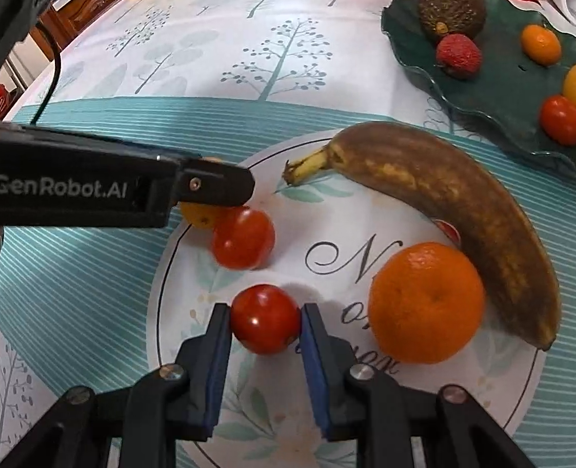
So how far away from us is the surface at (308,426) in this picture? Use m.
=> About 0.114 m.
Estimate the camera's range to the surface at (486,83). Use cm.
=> About 17.3 cm.
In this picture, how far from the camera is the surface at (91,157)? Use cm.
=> About 5.7 cm.
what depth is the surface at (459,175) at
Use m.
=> About 0.117 m.
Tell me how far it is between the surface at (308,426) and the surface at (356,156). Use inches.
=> About 4.8 in.
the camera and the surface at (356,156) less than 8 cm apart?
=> No.
